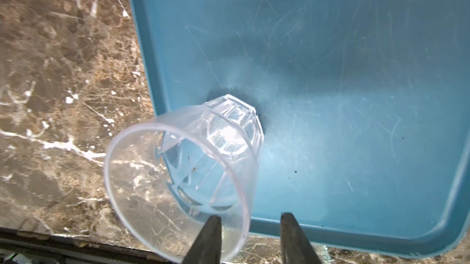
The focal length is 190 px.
<question>what's the forward distance to the tray @ (362, 65) from the fingertips along the gripper's pointing direction
A: 8 centimeters
B: 3 centimeters
C: 13 centimeters
D: 5 centimeters</question>
<answer>A: 8 centimeters</answer>
<question>Distance and direction, both horizontal and vertical, from the gripper's aim to the tray @ (362, 65)?
A: right by 8 centimeters, down by 6 centimeters
B: left by 8 centimeters, up by 6 centimeters
C: right by 8 centimeters, up by 6 centimeters
D: left by 8 centimeters, down by 6 centimeters</question>
<answer>C: right by 8 centimeters, up by 6 centimeters</answer>
